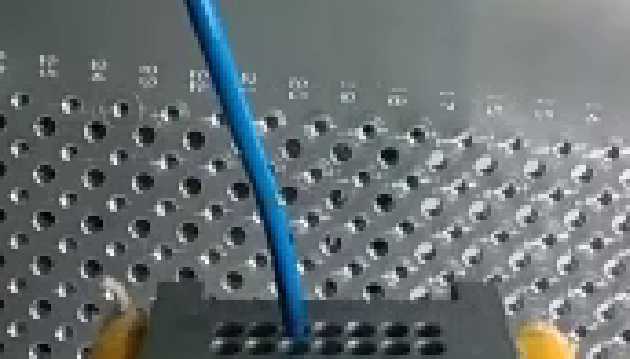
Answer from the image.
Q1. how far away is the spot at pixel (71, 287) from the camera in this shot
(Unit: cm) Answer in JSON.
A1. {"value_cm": 46.9}

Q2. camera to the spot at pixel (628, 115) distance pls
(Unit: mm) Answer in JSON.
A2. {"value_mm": 446}

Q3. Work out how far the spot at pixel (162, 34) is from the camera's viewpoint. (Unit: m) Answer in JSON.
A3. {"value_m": 0.436}

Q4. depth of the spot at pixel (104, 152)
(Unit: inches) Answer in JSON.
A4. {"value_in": 17.7}

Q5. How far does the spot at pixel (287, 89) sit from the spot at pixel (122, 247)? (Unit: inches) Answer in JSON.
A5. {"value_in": 3.8}

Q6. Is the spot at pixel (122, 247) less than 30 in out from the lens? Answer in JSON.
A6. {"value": true}

